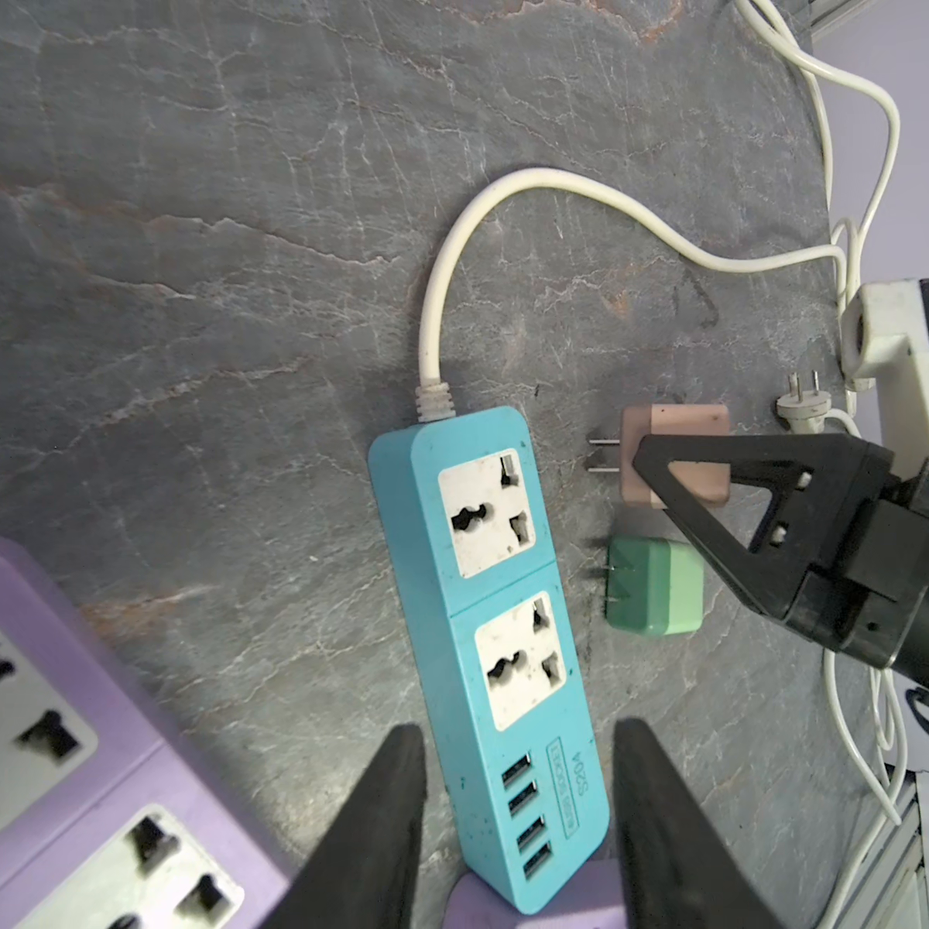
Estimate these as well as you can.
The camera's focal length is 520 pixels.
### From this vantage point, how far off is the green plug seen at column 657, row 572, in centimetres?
23.7 centimetres

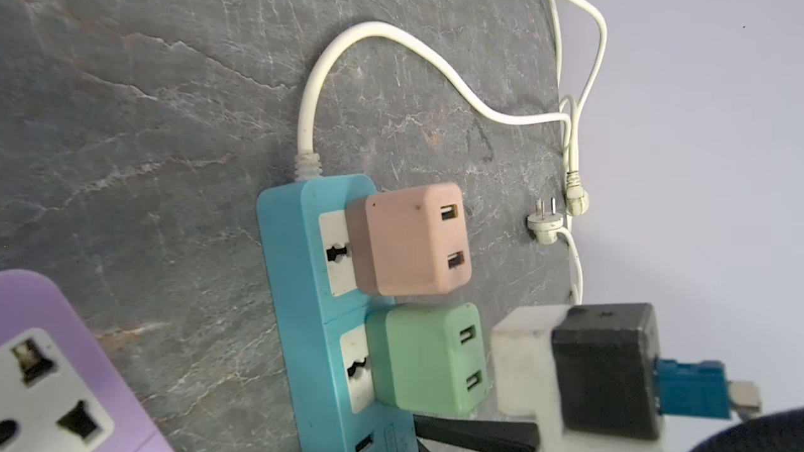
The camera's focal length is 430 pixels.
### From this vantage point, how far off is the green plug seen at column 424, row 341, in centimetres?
17.4 centimetres

